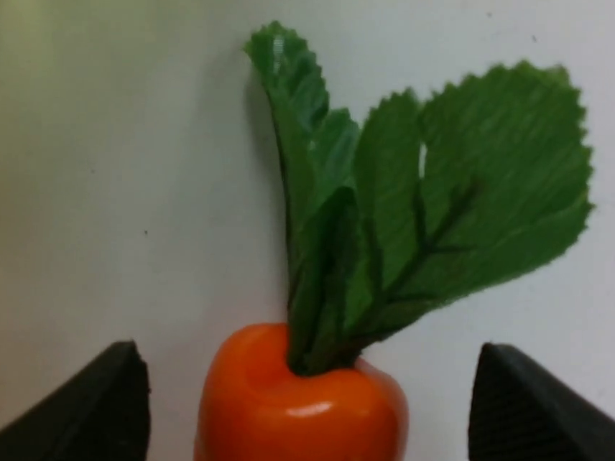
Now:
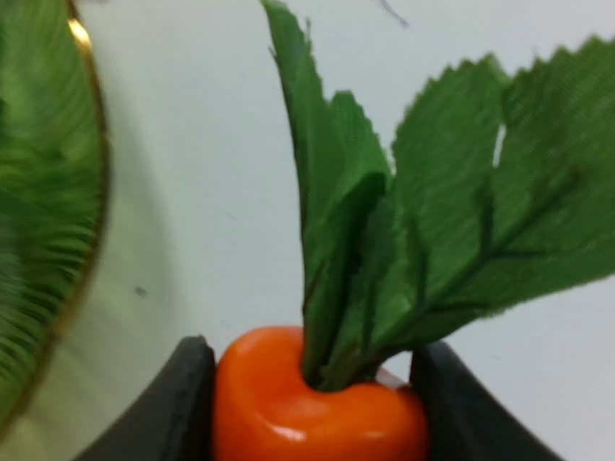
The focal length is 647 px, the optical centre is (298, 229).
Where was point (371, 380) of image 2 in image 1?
on the gripper
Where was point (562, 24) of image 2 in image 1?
out of view
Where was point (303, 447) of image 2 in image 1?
moved
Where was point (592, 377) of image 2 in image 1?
out of view
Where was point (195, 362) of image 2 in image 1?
on the gripper
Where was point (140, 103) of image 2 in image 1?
out of view
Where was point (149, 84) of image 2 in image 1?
out of view
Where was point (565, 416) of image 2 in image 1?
out of view
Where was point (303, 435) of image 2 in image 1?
moved
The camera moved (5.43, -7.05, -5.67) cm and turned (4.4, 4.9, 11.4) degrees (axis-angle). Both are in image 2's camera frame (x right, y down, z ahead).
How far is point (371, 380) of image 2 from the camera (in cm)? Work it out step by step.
Same point in image 1: it moves with the camera, so can't triangulate
Depth by eye ~ 9.5 cm
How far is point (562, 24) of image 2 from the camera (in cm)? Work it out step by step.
Same point in image 1: out of view, so can't triangulate
Depth by eye ~ 24.6 cm
